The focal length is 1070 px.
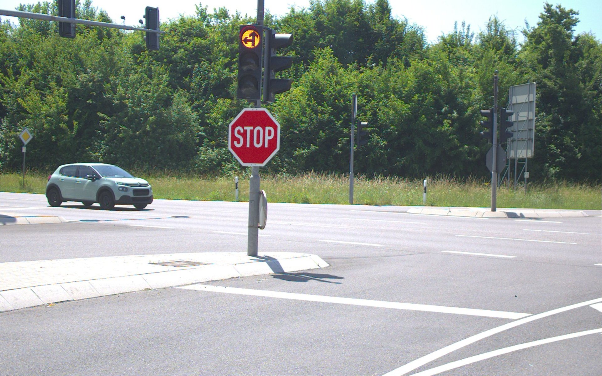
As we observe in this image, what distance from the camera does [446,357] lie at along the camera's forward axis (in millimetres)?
8909

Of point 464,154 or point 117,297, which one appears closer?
point 117,297

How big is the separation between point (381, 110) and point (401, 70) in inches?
144

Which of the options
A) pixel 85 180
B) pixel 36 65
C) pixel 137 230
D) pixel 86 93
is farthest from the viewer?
pixel 36 65

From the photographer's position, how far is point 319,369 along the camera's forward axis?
8.27 metres

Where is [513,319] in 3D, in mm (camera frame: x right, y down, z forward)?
(2270, 1430, 11396)

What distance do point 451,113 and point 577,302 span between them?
50.2m

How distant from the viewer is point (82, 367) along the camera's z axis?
8.13 meters

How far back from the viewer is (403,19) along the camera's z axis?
69.1 m

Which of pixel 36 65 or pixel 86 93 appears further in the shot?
pixel 36 65

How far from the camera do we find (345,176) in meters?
48.4

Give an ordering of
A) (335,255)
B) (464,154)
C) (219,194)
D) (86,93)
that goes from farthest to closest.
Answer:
(86,93)
(464,154)
(219,194)
(335,255)

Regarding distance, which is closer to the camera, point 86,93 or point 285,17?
point 86,93

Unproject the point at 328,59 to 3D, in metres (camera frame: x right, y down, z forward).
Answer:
(1.81, -7.60, 65.95)

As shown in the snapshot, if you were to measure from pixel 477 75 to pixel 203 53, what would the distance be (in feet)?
57.2

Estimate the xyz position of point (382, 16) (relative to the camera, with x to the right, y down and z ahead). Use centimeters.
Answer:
(543, -1081, 6946)

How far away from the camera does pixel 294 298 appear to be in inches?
505

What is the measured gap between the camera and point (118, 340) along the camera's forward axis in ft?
30.8

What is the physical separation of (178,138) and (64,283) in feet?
163

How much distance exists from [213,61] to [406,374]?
5886 cm

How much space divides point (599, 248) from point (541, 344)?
519 inches

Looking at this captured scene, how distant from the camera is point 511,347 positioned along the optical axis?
955 centimetres

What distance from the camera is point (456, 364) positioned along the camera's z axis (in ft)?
28.1
